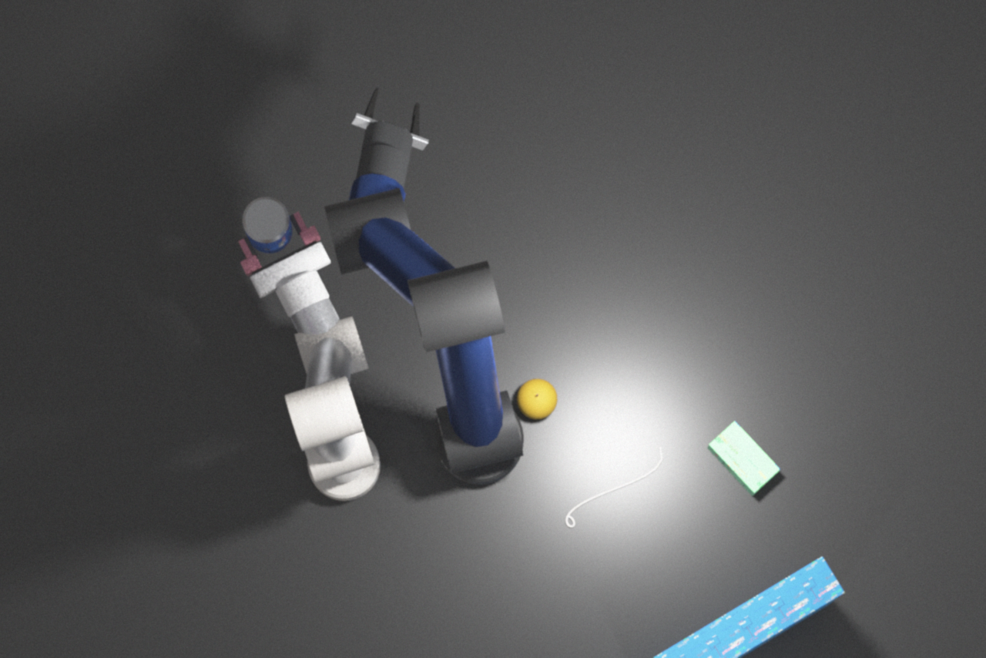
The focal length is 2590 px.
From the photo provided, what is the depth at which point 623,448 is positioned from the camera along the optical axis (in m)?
3.805

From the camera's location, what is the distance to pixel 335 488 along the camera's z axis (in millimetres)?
3760

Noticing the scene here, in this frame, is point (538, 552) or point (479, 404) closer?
point (479, 404)

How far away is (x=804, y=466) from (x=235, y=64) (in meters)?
1.048

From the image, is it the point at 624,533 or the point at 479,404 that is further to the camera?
the point at 624,533

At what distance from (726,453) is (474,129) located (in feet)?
2.035

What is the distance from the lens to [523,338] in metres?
3.837

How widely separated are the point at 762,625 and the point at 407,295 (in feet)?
2.245

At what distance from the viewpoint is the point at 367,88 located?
391.3 centimetres

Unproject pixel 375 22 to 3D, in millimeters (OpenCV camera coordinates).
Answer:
(-179, -465, 3933)

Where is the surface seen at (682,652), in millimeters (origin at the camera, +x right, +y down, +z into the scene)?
(261, 444, 3554)

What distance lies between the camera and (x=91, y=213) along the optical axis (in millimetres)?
3877

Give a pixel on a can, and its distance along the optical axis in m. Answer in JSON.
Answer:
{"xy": [267, 225], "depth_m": 3.655}

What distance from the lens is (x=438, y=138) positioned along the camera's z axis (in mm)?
3897

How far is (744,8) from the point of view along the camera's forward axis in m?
3.935

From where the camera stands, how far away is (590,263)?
3859 mm

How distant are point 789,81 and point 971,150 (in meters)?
0.292
